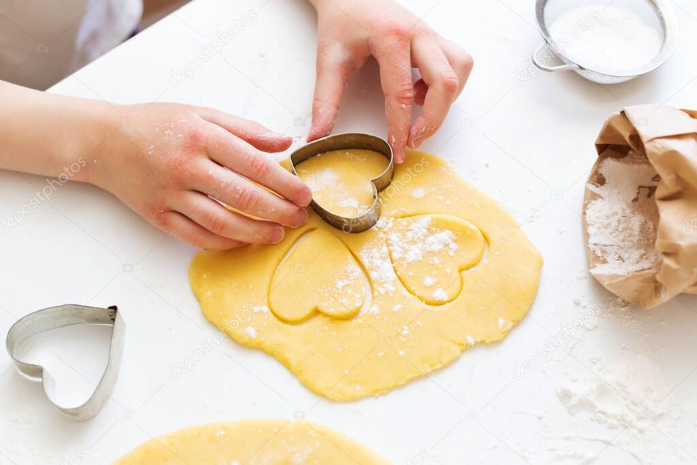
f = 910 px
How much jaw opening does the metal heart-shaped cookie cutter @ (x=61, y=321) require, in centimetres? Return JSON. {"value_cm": 7.5}
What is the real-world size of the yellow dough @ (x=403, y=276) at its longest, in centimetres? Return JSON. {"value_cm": 23.6}
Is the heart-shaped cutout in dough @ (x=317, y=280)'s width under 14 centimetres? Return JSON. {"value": true}
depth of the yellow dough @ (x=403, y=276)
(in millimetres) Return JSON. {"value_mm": 647}
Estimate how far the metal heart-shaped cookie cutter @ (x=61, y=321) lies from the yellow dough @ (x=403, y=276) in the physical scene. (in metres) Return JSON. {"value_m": 0.245}
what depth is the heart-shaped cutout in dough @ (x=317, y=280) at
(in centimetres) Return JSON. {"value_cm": 64.5}
